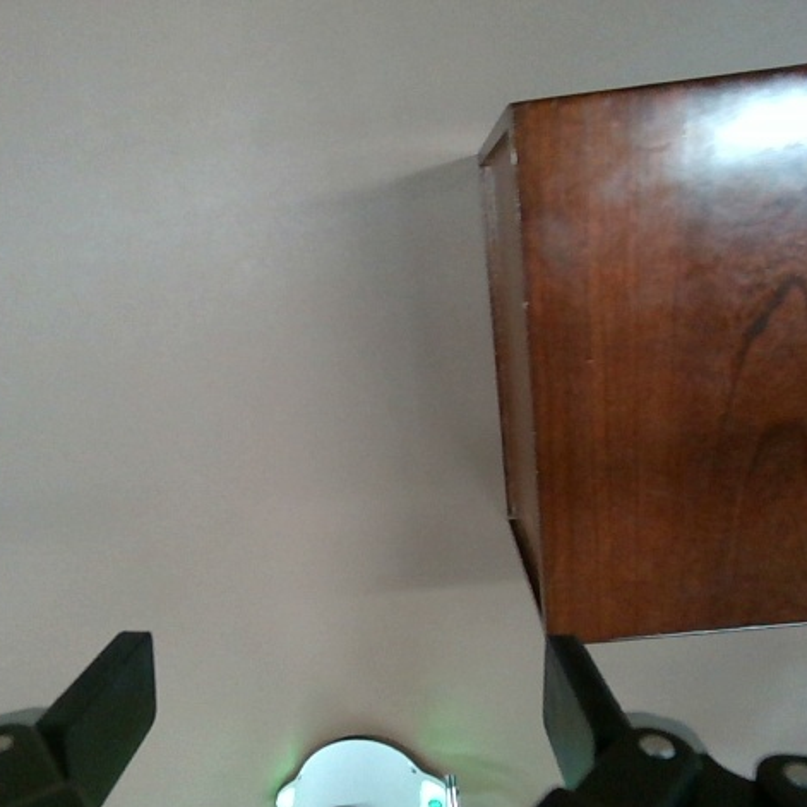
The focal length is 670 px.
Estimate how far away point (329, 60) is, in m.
0.561
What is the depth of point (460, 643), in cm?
69.1
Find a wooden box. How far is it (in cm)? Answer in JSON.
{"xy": [711, 343], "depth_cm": 39.6}
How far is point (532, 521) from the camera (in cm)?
48.0
